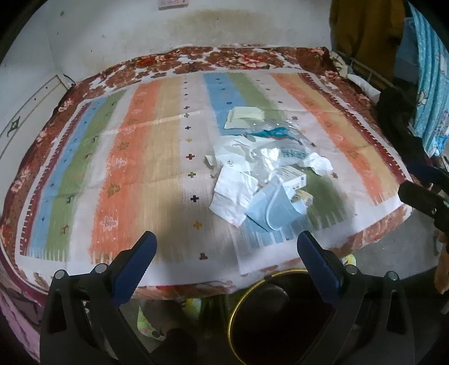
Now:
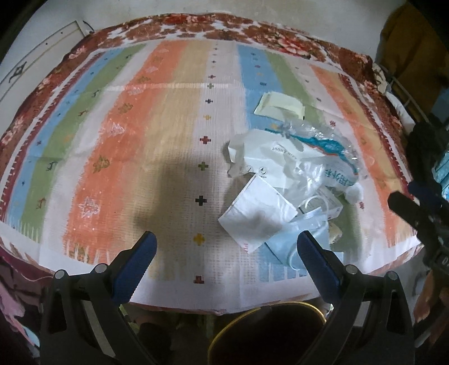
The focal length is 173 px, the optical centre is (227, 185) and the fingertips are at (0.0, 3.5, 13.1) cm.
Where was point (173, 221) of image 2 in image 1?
[175, 217]
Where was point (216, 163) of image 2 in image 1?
[201, 171]
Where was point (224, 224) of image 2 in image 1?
[214, 209]
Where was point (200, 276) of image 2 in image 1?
[203, 253]
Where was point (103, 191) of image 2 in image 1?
[119, 209]
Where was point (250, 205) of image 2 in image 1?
[226, 186]
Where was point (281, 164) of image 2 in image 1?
[243, 154]
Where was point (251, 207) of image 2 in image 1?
[227, 188]
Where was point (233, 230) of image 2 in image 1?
[221, 212]
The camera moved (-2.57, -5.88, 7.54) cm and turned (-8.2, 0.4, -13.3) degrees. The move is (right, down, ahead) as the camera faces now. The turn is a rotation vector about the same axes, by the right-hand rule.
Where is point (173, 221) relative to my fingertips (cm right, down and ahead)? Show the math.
In image 1: (175, 217)
Lens distortion: small
Corrected for the turn = (175, 217) rotated by (8.2, -0.4, 13.3) degrees = (171, 179)
Parallax in y = 179 - 221 = -42 px
Pixels from centre = 179 - 185 = -6 px
Depth = (focal length * move down - pixels from centre * move ahead) / parallax = (173 * (-5.88) - (-6) * 7.54) / (-42) = (-1017.24 - (-45.24)) / (-42) = -972 / (-42) = 23.1 cm
Right of the camera ~ -7.6 cm
Down from the camera ~ 5.0 cm
Offset = (right, down, depth) - fingertips = (-7.6, 5.0, 23.1) - (0.0, 3.5, 13.1) = (-7.6, 1.5, 10.0) cm
Between the fingers? no
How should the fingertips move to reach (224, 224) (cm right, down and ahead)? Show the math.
In image 1: (214, 209)
Lens distortion: small
Corrected for the turn = (214, 209) rotated by (8.2, -0.4, 13.3) degrees = (211, 181)
Parallax in y = 181 - 224 = -43 px
Pixels from centre = 181 - 185 = -4 px
Depth = (focal length * move down - pixels from centre * move ahead) / parallax = (173 * (-5.88) - (-4) * 7.54) / (-43) = (-1017.24 - (-30.16)) / (-43) = -987.08 / (-43) = 23.0 cm
Right of the camera = (x - centre x) * depth / focal length = (224 - 227) * 23.0 / 173 = -0.4 cm
Down from the camera = (y - centre y) * depth / focal length = (224 - 185) * 23.0 / 173 = 5.2 cm
Offset = (right, down, depth) - fingertips = (-0.4, 5.2, 23.0) - (0.0, 3.5, 13.1) = (-0.4, 1.7, 9.9) cm
Between the fingers? no
